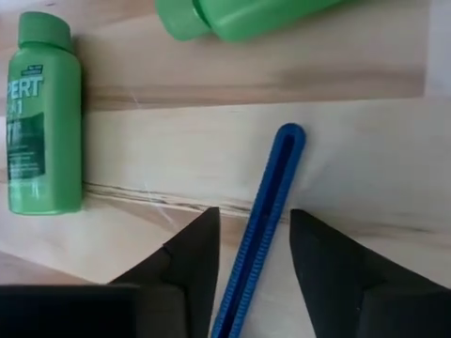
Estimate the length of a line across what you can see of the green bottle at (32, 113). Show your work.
Real size ~ 2.8 cm
Edge pixels: (6, 113), (81, 113)
Apparent size = 81 - 6 = 75 px
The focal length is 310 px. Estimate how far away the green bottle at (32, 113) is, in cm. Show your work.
Distance from the camera = focal length * real size / apparent size = 310 * 2.8 / 75 = 11.6 cm
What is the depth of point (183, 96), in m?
0.097
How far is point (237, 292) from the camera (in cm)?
8.5
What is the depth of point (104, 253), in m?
0.112
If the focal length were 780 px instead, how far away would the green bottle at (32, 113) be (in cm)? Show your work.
Distance from the camera = focal length * real size / apparent size = 780 * 2.8 / 75 = 29.1 cm
